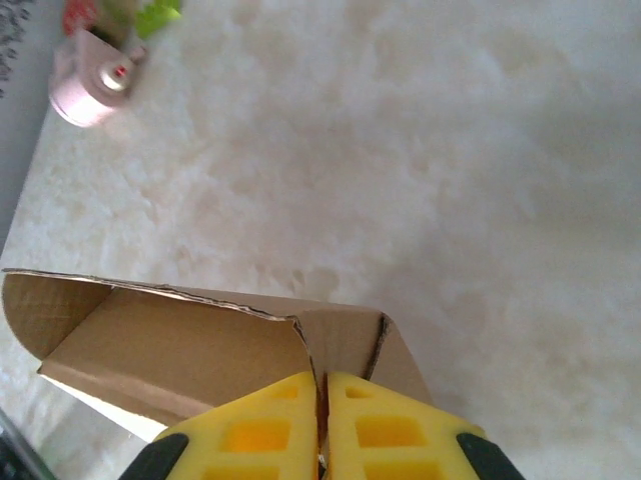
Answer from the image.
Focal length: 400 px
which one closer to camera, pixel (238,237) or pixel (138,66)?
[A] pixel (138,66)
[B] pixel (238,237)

B

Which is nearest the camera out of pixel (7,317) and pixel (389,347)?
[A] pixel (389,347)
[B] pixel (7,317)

A

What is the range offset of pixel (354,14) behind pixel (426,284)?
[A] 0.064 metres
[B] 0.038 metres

A

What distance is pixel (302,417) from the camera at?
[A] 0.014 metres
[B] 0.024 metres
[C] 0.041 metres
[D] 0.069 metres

D

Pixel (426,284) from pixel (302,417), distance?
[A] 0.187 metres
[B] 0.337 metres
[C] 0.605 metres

A

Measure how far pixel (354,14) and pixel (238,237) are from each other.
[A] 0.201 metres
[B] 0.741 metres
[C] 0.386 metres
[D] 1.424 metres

A

